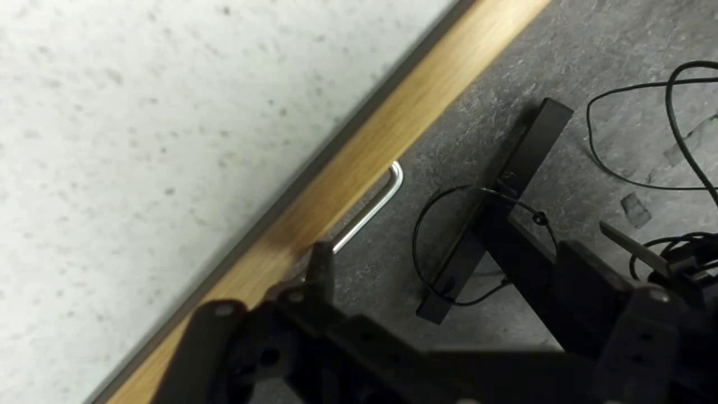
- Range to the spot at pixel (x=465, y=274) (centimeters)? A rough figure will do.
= 105
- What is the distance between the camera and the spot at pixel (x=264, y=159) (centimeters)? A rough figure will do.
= 11
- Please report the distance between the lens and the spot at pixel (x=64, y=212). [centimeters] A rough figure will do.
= 11
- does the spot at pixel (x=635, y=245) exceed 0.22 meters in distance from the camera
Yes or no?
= yes
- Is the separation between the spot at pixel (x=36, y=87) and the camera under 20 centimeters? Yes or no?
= yes
